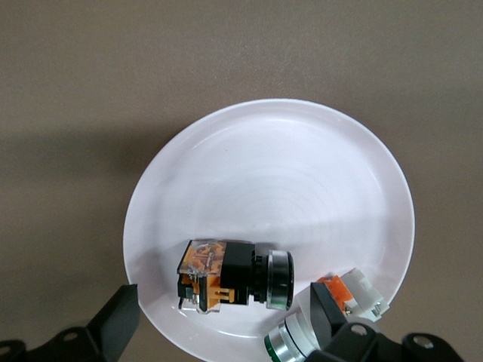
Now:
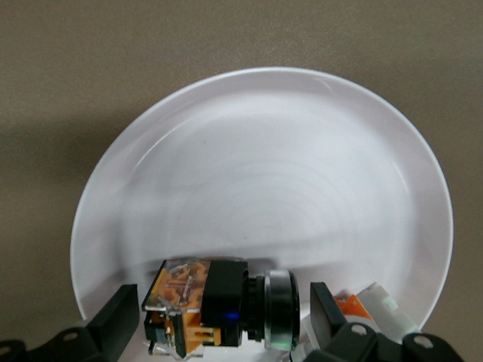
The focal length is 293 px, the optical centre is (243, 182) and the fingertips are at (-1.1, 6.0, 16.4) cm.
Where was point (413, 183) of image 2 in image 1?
[386, 189]
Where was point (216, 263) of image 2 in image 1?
[230, 244]
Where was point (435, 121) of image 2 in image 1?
[406, 141]
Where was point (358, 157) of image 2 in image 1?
[344, 167]
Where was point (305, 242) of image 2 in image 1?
[300, 231]
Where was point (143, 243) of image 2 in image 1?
[175, 226]
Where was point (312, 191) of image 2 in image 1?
[307, 191]
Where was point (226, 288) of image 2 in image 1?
[239, 261]
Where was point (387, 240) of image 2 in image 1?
[365, 233]
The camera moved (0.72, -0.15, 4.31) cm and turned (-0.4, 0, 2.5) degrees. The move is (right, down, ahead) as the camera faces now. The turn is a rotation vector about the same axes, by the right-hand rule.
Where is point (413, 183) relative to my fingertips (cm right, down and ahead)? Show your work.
Same point in image 1: (386, 189)
Lens distortion: small
Corrected for the turn = (386, 189) rotated by (0.4, 0, -2.5) degrees = (386, 181)
Parallax in x = 386 - 413 = -27 px
Pixels from centre = 386 - 243 = 143 px
Depth = (focal length × move right - pixels from centre × move ahead) / parallax = (293 × 0.72 - 143 × 4.31) / (-27) = (210.96 - 616.33) / (-27) = -405.37 / (-27) = 15.0 cm
Right of the camera = (x - centre x) × depth / focal length = (413 - 243) × 15.0 / 293 = 8.7 cm
Down from the camera = (y - centre y) × depth / focal length = (183 - 182) × 15.0 / 293 = 0.1 cm
From the fingertips = (right, down, depth) - fingertips = (8.7, 0.1, 15.0) - (-1.1, 6.0, 16.4) = (9.8, -5.9, -1.4) cm
If I closed now, would that point be between the fingertips? no
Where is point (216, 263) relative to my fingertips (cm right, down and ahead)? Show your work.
Same point in image 1: (230, 244)
Lens distortion: small
Corrected for the turn = (230, 244) rotated by (0.4, 0, -2.5) degrees = (233, 242)
Parallax in y = 242 - 263 = -21 px
Pixels from centre = 242 - 182 = 60 px
Depth = (focal length × move down - pixels from centre × move ahead) / parallax = (293 × (-0.15) - 60 × 4.31) / (-21) = (-43.95 - 258.6) / (-21) = -302.55 / (-21) = 14.4 cm
Right of the camera = (x - centre x) × depth / focal length = (216 - 243) × 14.4 / 293 = -1.3 cm
Down from the camera = (y - centre y) × depth / focal length = (263 - 182) × 14.4 / 293 = 4.0 cm
From the fingertips = (right, down, depth) - fingertips = (-1.3, 4.0, 14.4) - (-1.1, 6.0, 16.4) = (-0.2, -2.0, -2.0) cm
If I closed now, would that point be between the fingertips? no
